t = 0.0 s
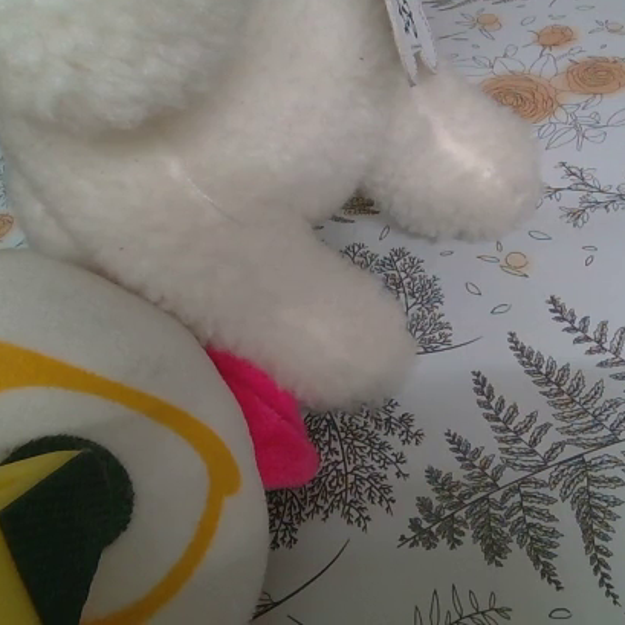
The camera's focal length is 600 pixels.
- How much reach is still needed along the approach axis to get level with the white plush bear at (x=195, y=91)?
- ~0.042 meters.
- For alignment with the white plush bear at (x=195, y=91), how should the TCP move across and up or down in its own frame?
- Left: 0.036 meters, up: 0.052 meters.
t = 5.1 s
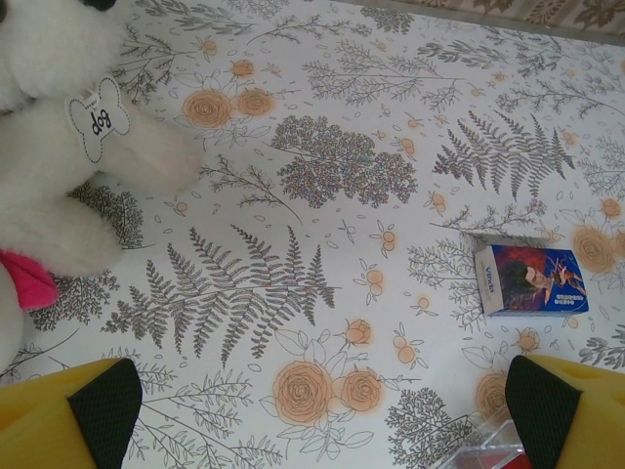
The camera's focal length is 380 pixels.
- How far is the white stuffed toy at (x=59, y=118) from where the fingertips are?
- ~0.173 meters.
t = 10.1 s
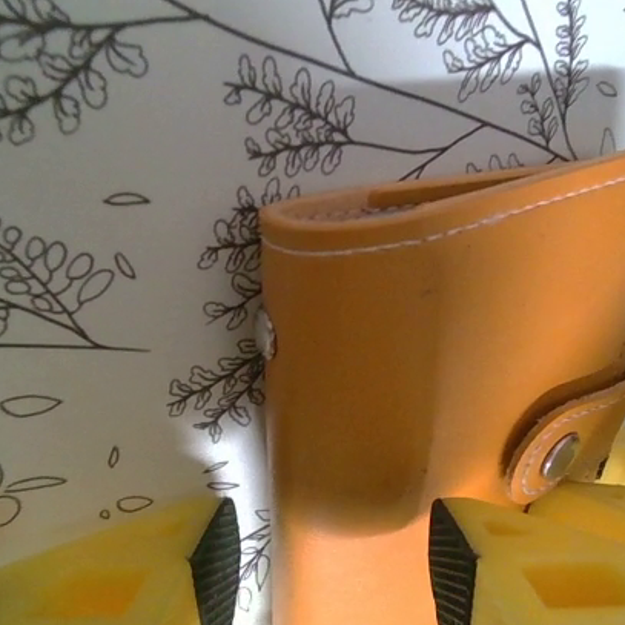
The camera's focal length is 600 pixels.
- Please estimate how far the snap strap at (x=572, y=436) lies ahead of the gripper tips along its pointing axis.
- ~0.016 meters.
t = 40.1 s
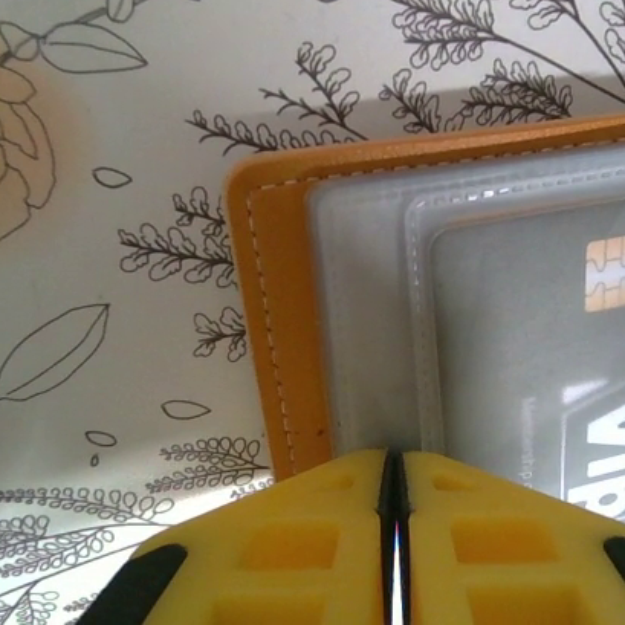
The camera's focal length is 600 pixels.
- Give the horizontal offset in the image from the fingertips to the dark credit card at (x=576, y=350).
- Right: 0.028 meters.
